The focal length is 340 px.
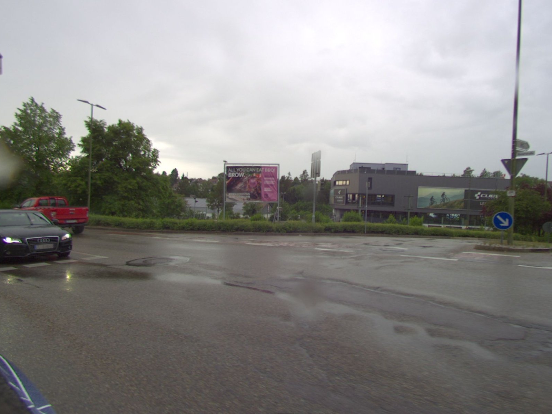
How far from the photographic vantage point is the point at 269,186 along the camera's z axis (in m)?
20.1

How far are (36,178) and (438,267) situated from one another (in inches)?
1255

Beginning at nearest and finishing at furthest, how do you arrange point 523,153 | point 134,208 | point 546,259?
point 546,259, point 523,153, point 134,208

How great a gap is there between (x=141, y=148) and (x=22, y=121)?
9332 mm

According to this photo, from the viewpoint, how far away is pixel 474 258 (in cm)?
929

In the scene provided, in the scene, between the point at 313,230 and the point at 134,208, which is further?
the point at 134,208

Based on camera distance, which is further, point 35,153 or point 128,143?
point 35,153

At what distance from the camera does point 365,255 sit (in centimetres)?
1018

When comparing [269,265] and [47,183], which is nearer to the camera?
[269,265]

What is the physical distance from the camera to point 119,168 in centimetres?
2865

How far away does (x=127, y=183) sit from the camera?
994 inches

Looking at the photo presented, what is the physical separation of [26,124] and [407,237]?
31.1m

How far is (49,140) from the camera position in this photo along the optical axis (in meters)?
30.9

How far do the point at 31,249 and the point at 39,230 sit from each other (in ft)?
1.73

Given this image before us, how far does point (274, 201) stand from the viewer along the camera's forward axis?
20005 mm

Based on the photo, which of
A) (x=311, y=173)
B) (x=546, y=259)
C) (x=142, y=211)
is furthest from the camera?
(x=142, y=211)

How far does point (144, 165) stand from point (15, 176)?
989cm

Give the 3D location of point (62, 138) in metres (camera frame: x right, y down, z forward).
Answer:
(-17.32, -5.43, 28.61)

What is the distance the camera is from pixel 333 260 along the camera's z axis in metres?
9.36

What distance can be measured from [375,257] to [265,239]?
7285 millimetres

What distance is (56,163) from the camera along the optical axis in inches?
1141

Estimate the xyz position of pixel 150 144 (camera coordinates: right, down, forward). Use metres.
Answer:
(-10.27, -5.01, 28.70)

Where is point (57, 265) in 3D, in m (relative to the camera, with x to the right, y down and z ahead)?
(-5.66, 1.46, 9.15)
